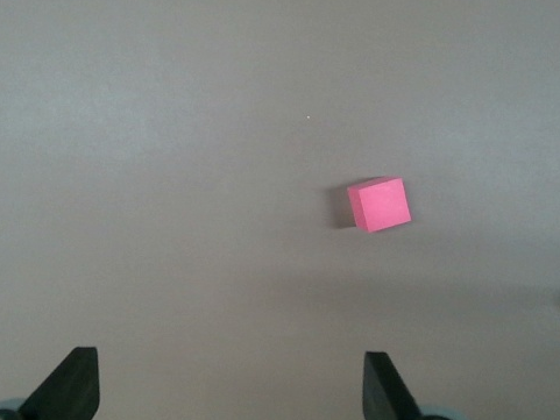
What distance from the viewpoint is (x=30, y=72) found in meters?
0.59

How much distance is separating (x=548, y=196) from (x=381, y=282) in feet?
0.92

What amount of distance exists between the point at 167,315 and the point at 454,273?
42.7 cm

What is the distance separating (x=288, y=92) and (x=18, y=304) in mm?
487

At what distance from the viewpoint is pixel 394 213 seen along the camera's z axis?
23.62 inches

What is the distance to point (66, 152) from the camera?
60.9cm

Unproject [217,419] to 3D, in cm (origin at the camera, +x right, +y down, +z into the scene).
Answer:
(-9.4, 31.3, 67.0)

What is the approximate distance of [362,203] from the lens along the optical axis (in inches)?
23.43

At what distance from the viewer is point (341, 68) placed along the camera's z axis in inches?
24.92

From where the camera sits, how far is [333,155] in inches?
25.38

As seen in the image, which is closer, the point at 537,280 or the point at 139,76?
the point at 139,76

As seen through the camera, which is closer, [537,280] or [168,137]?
[168,137]

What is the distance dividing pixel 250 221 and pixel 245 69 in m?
0.21

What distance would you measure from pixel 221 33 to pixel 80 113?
0.22 meters

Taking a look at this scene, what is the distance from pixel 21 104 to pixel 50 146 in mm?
68

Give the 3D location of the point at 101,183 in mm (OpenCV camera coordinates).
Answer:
(-249, -37, 618)

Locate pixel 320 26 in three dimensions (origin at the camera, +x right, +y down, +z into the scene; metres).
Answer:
(0.056, -0.255, 0.624)

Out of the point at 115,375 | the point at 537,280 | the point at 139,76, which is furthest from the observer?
the point at 537,280

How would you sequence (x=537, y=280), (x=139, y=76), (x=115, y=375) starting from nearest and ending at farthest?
(x=139, y=76), (x=115, y=375), (x=537, y=280)

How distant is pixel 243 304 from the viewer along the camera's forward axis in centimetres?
65.5

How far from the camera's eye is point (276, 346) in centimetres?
66.6

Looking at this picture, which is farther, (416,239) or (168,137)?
(416,239)

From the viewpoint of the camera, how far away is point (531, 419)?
715 millimetres
